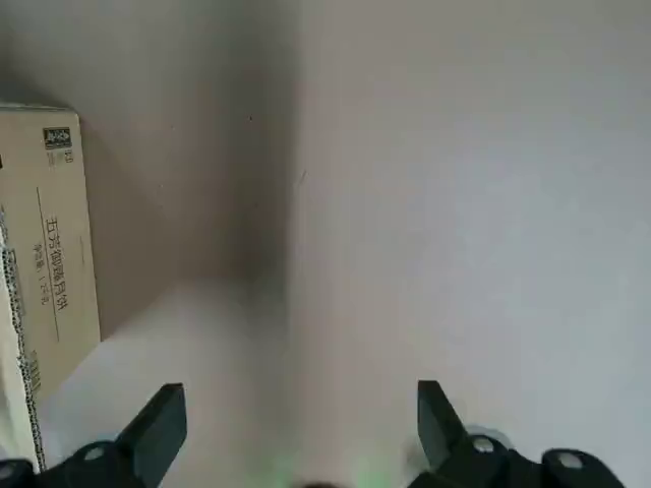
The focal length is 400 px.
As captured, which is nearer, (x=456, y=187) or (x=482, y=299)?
(x=456, y=187)

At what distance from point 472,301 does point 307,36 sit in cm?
42.2

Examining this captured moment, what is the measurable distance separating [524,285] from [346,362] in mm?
288

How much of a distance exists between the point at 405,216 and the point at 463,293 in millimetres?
148

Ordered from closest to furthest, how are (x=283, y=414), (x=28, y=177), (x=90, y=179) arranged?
1. (x=28, y=177)
2. (x=90, y=179)
3. (x=283, y=414)

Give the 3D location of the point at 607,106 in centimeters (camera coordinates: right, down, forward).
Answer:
(35.0, -17.4, 48.7)

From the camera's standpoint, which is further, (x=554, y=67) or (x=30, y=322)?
(x=554, y=67)

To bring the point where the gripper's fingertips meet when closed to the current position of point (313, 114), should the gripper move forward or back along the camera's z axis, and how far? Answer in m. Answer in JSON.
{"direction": "forward", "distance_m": 0.339}

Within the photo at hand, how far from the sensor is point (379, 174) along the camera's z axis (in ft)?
1.699

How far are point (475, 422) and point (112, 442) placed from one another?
2.202 feet

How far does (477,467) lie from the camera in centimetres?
8.9

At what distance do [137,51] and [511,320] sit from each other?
62.3 cm

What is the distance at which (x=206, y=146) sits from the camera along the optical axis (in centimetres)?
50.9

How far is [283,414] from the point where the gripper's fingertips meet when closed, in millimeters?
544

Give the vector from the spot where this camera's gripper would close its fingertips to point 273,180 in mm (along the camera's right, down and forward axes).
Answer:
(-63, -141, 366)

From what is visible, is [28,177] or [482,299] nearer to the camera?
[28,177]

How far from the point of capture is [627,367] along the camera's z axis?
610 mm

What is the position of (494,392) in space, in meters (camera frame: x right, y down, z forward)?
(0.270, 0.237, 0.629)

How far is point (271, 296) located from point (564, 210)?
1.391 ft

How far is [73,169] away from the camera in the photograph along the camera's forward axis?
1.628 ft

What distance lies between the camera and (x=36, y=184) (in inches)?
16.81

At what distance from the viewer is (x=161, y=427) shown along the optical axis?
4.85 inches

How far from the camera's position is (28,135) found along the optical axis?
1.348 ft

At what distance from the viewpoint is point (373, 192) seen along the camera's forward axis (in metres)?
0.525

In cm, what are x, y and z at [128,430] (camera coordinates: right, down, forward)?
(-5.5, 5.1, 10.8)

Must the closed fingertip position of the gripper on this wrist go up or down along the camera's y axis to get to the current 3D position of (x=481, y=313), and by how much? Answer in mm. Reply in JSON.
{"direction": "down", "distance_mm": 46}

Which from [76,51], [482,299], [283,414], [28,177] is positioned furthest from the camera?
[283,414]
